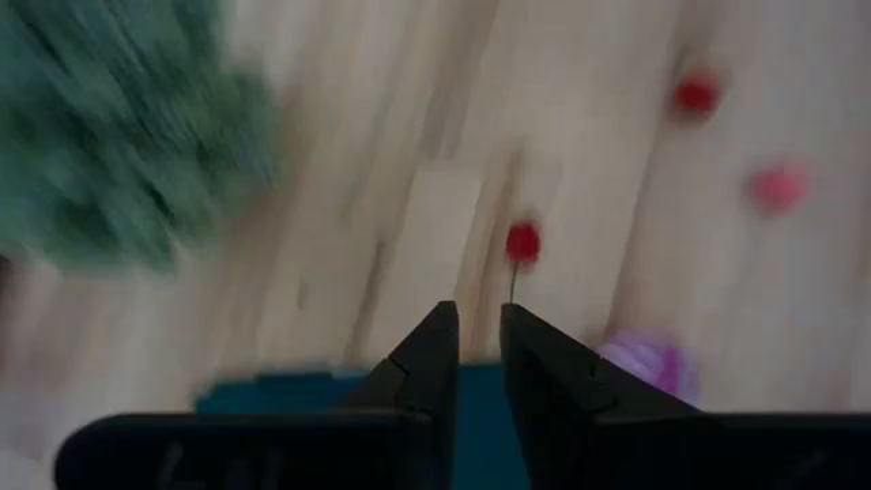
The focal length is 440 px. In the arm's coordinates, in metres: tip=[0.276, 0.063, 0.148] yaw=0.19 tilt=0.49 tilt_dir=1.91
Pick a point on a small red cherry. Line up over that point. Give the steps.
Small red cherry: pixel (524, 240)
Going straight down, the gripper lands at: (477, 315)
Gap right in the image: about 0.029 m
Gap up in the image: about 0.045 m
Image right, in the arm's axes = (cos(yaw), sin(yaw)) = (cos(0.19), sin(0.19)) = (0.982, 0.189)
Image up, in the arm's axes = (-sin(yaw), cos(yaw)) = (-0.189, 0.982)
Move = gap right * image right + gap up * image up = 0.029 * (0.982, 0.189) + 0.045 * (-0.189, 0.982) = (0.020, 0.050) m
Target = tip + move = (0.276, 0.063) + (0.020, 0.050) = (0.296, 0.113) m
Distance to move = sqrt(0.020^2 + 0.050^2) = 0.054 m
Lined up to begin with (within 0.02 m)? 0.054 >= 0.02, so no
